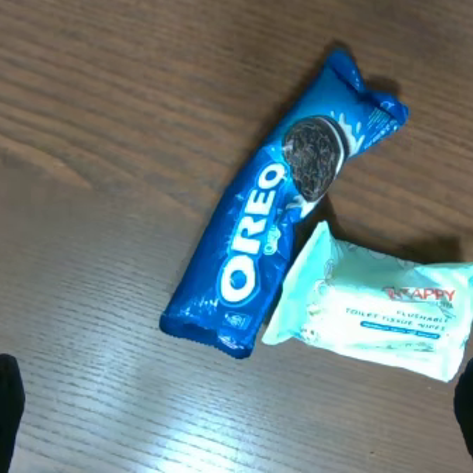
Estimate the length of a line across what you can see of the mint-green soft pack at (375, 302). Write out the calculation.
Actual span ≈ 11.2 cm
Endpoints: (285, 280), (471, 327)
Span in the image = √((471 - 285)² + (327 - 280)²) = 192 px
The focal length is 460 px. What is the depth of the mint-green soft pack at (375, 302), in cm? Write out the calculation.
Distance from the camera = focal length × actual span / span in the image = 460 × 11.2 / 192 = 26.8 cm
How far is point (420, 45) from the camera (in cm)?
29.0
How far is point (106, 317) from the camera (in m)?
0.298
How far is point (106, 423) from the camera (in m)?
0.302
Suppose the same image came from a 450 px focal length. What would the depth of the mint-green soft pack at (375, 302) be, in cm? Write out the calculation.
Distance from the camera = focal length × actual span / span in the image = 450 × 11.2 / 192 = 26.2 cm
